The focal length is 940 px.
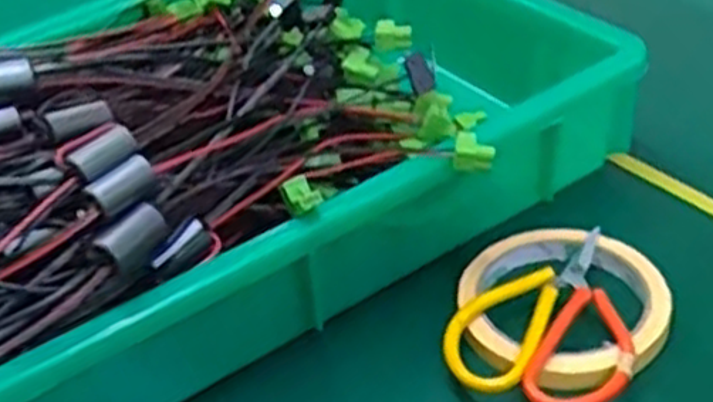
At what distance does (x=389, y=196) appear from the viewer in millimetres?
422

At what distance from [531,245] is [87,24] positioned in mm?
342

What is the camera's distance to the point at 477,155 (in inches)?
16.45

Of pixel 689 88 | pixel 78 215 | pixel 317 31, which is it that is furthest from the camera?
pixel 689 88

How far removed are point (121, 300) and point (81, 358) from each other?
28 millimetres

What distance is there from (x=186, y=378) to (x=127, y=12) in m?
0.29

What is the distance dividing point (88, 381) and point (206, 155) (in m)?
0.11

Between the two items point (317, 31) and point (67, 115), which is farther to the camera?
point (317, 31)

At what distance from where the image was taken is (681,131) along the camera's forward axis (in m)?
0.88

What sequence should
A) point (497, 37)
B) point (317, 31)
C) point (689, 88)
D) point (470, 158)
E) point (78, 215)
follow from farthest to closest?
point (689, 88)
point (497, 37)
point (317, 31)
point (470, 158)
point (78, 215)

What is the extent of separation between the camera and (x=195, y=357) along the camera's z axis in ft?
1.34

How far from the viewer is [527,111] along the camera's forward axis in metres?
0.46

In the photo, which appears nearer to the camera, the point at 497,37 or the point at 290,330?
the point at 290,330

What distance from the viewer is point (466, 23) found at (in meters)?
0.61

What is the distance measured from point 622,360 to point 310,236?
0.14m

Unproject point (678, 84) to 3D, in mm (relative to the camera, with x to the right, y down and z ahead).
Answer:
(300, -109, 881)

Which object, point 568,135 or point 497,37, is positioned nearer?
point 568,135

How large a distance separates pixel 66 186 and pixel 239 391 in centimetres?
12.7

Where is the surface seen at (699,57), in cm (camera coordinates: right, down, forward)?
(32.2, -13.5, 88.8)

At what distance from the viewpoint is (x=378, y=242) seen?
44.6 cm

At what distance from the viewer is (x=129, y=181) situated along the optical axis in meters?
0.39

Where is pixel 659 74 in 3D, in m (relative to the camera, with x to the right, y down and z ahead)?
(0.284, -0.119, 0.886)

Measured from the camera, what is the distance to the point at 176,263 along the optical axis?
393 mm
